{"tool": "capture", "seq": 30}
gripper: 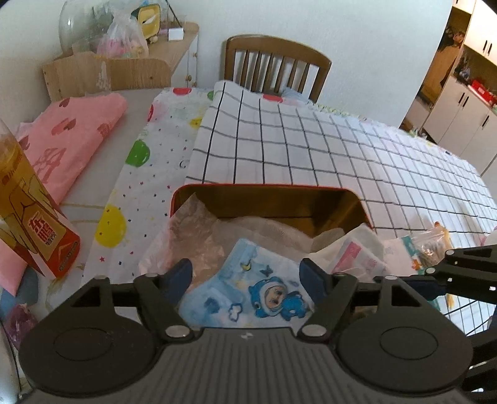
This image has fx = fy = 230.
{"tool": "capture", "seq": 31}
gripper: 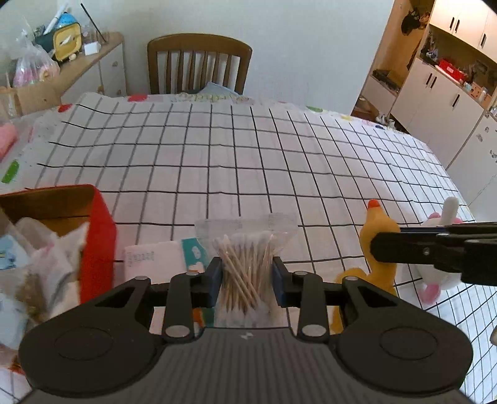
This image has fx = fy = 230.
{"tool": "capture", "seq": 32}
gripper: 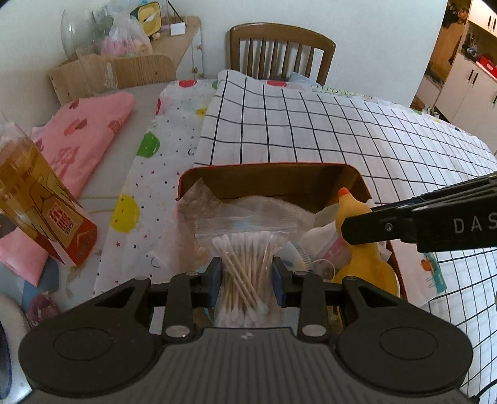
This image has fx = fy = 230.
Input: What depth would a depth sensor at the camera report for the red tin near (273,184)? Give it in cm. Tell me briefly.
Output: Depth: 24 centimetres.
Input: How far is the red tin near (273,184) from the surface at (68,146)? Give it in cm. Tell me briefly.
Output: Roughly 34 centimetres.
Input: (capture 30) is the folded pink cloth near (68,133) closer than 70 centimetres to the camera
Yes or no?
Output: yes
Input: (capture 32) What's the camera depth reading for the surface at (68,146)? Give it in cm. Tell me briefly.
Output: Roughly 30 centimetres.
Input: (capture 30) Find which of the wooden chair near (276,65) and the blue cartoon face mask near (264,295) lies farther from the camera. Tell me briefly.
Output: The wooden chair is further away.
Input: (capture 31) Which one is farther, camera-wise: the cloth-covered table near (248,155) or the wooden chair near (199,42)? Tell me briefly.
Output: The wooden chair is the more distant one.
